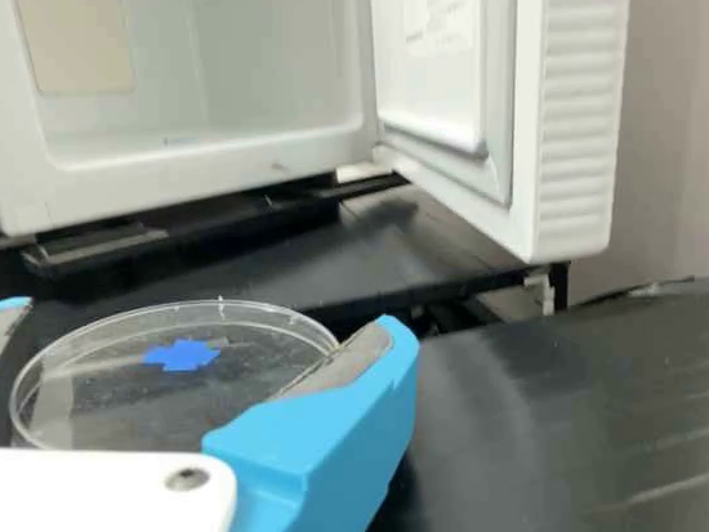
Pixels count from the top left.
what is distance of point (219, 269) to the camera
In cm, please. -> approximately 37.4 cm
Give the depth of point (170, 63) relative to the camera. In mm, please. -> approximately 674 mm
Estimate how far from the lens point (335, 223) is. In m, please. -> approximately 0.460 m
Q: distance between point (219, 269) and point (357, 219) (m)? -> approximately 0.137 m
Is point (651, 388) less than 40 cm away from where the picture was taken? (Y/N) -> Y
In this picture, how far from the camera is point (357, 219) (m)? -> approximately 0.467 m
